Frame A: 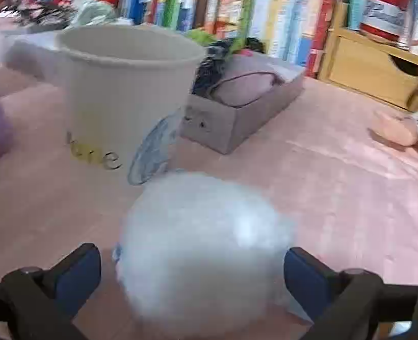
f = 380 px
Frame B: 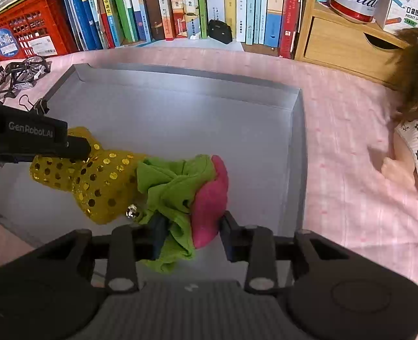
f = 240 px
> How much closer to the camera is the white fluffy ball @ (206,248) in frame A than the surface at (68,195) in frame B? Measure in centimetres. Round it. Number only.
7
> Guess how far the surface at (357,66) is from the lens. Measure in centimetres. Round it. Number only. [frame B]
28
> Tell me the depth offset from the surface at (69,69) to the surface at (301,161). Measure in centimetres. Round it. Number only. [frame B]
-8
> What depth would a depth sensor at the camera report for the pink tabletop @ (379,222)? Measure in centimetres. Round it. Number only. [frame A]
24
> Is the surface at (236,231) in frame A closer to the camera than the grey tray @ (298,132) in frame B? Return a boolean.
true
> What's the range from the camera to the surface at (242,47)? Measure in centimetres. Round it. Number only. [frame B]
34
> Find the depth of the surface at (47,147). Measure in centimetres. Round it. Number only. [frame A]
24
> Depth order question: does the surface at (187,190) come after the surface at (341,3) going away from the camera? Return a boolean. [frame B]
false
